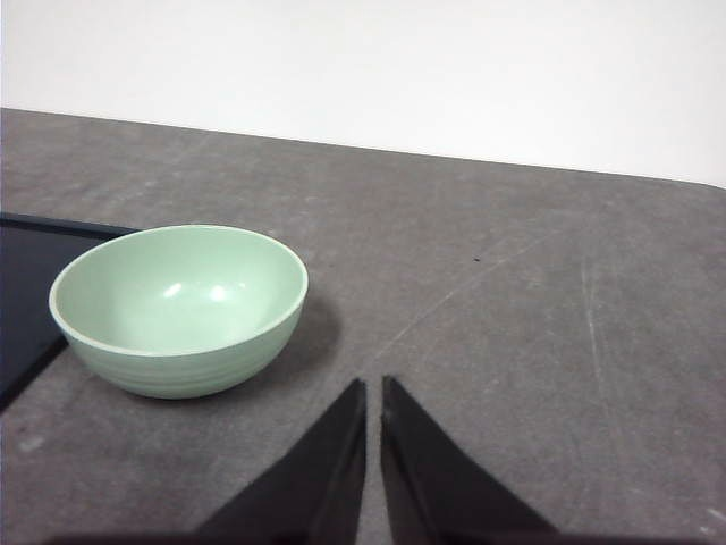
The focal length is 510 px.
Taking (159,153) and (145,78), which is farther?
(145,78)

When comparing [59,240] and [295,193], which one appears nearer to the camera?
[59,240]

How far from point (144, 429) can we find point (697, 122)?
0.73 metres

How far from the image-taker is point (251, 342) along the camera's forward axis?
0.838 ft

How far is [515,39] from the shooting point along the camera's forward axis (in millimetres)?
641

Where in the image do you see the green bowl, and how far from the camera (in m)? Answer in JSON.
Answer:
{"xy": [176, 304], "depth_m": 0.356}

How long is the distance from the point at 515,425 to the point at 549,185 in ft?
1.42

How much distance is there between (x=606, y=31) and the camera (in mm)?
630

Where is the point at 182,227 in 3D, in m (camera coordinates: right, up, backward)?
(-0.130, 0.030, -0.350)

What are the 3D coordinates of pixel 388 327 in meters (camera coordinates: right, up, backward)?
(0.011, -0.040, -0.365)

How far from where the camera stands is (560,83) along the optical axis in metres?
0.66

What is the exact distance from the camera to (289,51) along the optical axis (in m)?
0.66

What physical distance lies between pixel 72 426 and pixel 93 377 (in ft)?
0.12

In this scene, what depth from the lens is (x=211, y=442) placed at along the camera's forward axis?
26.7 centimetres

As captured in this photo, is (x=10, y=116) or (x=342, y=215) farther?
(x=10, y=116)

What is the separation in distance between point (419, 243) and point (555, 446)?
238 millimetres

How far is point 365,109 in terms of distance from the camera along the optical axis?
692mm

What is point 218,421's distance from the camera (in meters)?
0.28
